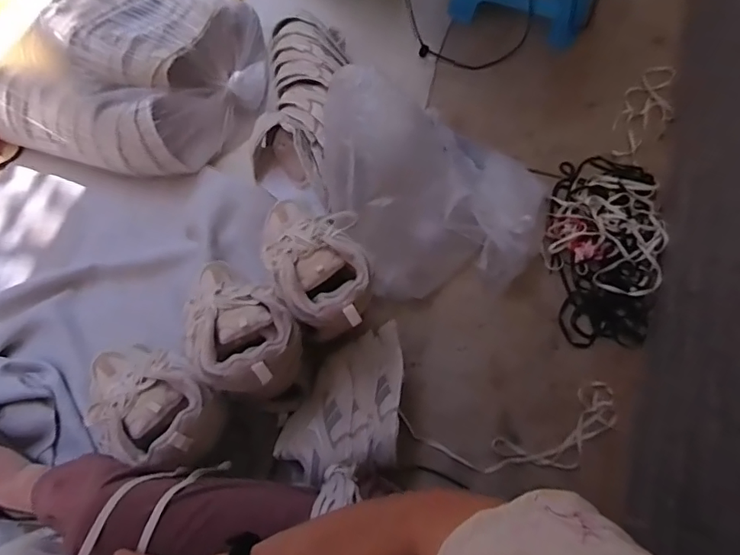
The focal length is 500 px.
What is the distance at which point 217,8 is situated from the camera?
3.218ft

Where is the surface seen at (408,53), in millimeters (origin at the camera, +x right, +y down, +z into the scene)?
(94, -546, 1220)

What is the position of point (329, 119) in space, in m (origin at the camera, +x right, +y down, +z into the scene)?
(-0.073, -0.283, 0.894)

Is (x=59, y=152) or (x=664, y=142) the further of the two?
(x=664, y=142)

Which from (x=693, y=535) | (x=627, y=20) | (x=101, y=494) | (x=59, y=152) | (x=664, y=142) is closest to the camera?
(x=101, y=494)

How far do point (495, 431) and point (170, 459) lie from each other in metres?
0.54

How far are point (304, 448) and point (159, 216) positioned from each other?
1.956 feet

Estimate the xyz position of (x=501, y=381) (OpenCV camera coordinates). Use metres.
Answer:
(0.242, 0.192, 0.922)

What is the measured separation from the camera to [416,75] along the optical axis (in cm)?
120.5

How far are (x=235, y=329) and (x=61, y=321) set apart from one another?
0.52 metres

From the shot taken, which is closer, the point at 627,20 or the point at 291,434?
the point at 291,434

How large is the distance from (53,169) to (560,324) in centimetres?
110.4

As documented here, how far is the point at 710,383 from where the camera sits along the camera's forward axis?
72.7 cm

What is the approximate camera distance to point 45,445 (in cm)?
85.8

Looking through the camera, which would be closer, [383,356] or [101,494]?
[101,494]

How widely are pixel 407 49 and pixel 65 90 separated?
0.76 meters

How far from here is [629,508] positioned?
80.2 cm

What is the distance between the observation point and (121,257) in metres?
1.04

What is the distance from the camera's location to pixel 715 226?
839mm

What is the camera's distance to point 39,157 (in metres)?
1.10

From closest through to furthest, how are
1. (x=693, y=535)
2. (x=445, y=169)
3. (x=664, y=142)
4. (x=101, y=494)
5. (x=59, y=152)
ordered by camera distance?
(x=101, y=494) < (x=693, y=535) < (x=445, y=169) < (x=59, y=152) < (x=664, y=142)

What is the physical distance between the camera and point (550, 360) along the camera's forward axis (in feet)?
3.10

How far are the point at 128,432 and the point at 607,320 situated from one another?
844 millimetres
